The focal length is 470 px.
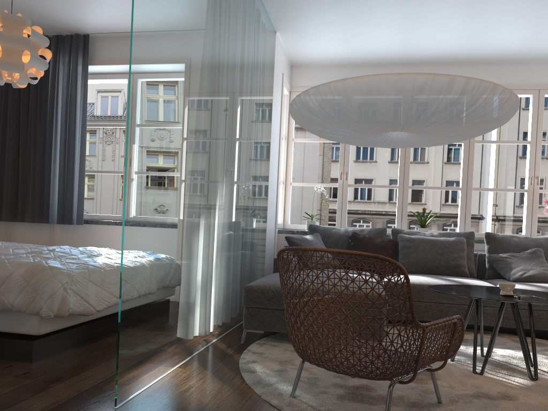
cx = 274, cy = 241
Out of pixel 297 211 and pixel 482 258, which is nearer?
pixel 482 258

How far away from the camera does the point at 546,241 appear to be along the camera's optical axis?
181 inches

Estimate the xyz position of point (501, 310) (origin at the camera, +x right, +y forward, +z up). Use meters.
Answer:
(1.31, 2.73, -0.40)

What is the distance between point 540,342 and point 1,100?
5842 millimetres

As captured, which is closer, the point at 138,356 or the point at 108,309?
the point at 138,356

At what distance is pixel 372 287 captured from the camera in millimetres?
1803

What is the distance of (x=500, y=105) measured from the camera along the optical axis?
269 centimetres

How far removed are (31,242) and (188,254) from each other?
3425mm

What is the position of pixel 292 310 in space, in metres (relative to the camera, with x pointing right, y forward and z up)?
(0.08, 2.09, -0.31)

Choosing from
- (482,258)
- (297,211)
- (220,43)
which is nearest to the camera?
(220,43)

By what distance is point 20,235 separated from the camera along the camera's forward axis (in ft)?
17.5

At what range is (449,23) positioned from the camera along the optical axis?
14.4 ft

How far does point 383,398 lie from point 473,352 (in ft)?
2.76

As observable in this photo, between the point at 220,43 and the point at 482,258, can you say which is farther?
the point at 482,258

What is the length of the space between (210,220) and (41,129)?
3.11 metres

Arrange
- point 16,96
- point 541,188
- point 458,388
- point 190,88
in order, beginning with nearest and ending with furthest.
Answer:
point 458,388 → point 190,88 → point 16,96 → point 541,188

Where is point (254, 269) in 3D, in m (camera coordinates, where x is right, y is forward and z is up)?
(-0.18, 4.36, -0.27)

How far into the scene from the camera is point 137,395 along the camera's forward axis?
7.06 ft

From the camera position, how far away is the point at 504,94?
2.63m

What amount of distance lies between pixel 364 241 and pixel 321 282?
2.94m

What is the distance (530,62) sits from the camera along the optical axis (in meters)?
5.18

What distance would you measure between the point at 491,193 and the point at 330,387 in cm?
2702

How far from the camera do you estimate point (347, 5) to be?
163 inches
